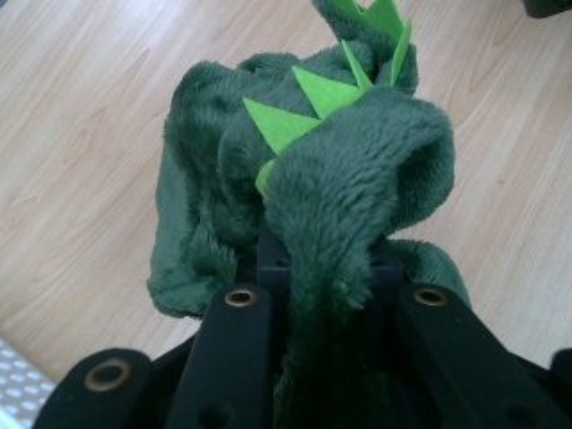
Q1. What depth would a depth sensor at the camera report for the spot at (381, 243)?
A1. 8.9 cm

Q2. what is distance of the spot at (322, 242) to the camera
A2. 8.3 cm

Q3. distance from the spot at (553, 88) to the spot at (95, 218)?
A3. 37.8 cm

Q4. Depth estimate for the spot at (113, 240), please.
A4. 30.8 cm

